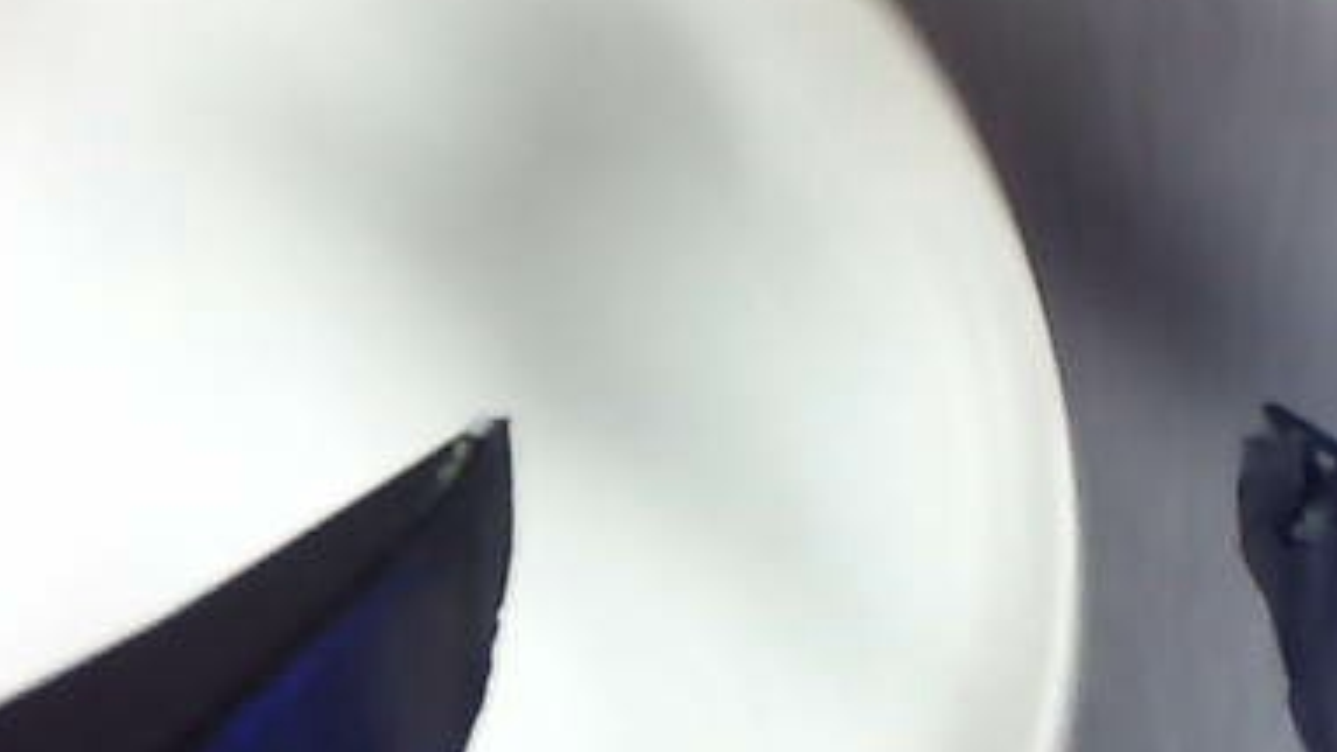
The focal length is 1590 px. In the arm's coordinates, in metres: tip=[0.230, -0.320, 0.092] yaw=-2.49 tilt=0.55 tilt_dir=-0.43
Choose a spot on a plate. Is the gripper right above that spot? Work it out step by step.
Plate: at (372, 320)
Where the gripper would land: (1039, 424)
Gap right in the image ≈ -0.096 m
Gap up in the image ≈ 0.014 m
Image right, in the arm's axes = (cos(yaw), sin(yaw)) = (cos(-2.49), sin(-2.49)) = (-0.795, -0.606)
Image up, in the arm's axes = (-sin(yaw), cos(yaw)) = (0.606, -0.795)
Move = gap right × image right + gap up × image up = -0.096 × (-0.795, -0.606) + 0.014 × (0.606, -0.795) = (0.085, 0.047) m
Goal = tip + move = (0.230, -0.320) + (0.085, 0.047) = (0.315, -0.273) m
Distance to move = √(0.085² + 0.047²) = 0.097 m
Lined up (within 0.02 m)? 0.097 ≥ 0.02, so no
